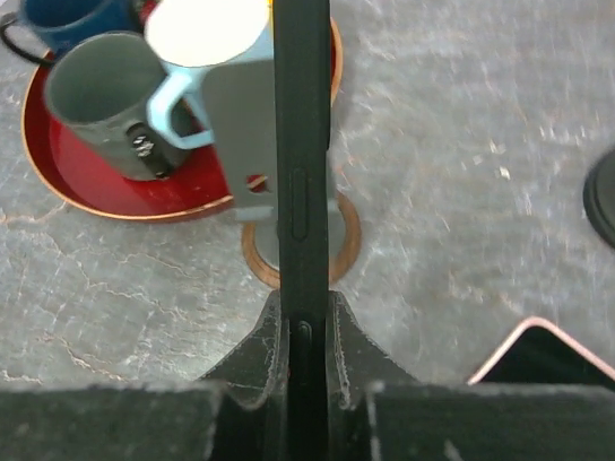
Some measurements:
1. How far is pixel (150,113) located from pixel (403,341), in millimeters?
228 millimeters
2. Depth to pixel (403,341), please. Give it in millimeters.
303 millimeters
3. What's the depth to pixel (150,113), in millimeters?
293 millimeters
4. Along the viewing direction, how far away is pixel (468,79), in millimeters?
388 millimeters
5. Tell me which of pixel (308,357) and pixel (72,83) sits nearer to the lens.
pixel (308,357)
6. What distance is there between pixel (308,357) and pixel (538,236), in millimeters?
275 millimeters
